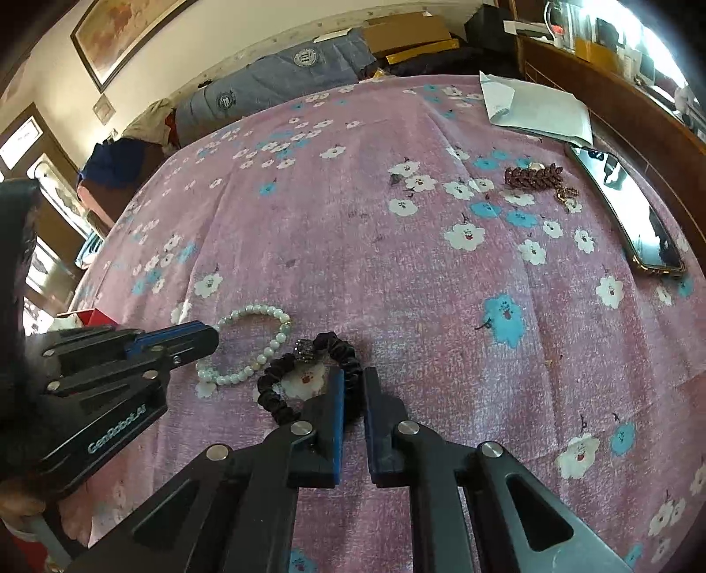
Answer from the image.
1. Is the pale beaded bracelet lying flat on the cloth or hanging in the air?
The pale beaded bracelet is lying flat on the cloth.
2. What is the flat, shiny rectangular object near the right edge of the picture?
A smartphone
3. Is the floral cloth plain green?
No, it is pinkish-purple.
4. Distance from camera to the white envelope seen at (536, 108): does it exceed 400 mm?
No
5. How far does the white envelope seen at (536, 108) sit from pixel (397, 361)?
346 mm
